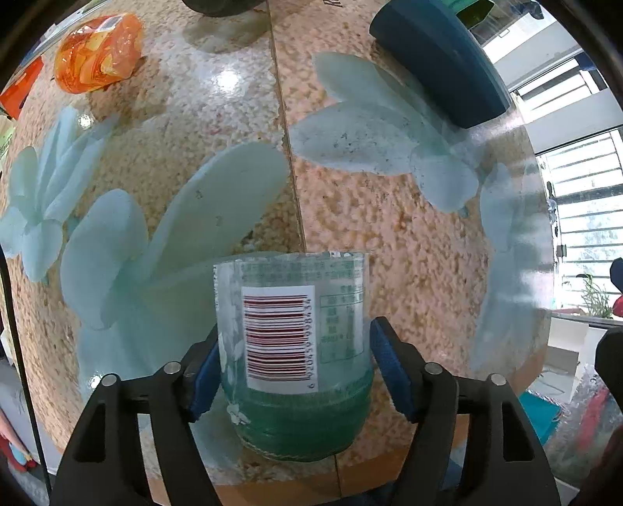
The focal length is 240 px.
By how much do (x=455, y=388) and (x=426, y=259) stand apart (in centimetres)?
9.7

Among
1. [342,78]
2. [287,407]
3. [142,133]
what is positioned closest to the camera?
[287,407]

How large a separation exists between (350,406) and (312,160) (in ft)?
0.400

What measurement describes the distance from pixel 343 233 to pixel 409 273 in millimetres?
49

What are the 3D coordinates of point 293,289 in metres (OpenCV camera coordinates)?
(-0.004, 0.008, 0.064)

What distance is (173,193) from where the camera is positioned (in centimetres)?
11.5

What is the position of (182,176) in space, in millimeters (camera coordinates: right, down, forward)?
(-70, -46, 115)

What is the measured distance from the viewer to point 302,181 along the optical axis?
127 mm

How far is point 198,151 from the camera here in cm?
11.7

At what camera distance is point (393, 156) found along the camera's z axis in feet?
0.453

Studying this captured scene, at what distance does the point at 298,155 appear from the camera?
12.7 cm

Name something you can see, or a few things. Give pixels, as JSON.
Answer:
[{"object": "clear plastic cup", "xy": [296, 350]}]

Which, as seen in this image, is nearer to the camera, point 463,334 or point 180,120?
point 180,120

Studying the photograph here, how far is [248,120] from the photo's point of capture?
122 mm

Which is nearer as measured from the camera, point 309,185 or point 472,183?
point 309,185

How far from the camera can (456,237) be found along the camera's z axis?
0.147 meters

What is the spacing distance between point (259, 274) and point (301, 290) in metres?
0.013

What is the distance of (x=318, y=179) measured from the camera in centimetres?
12.9
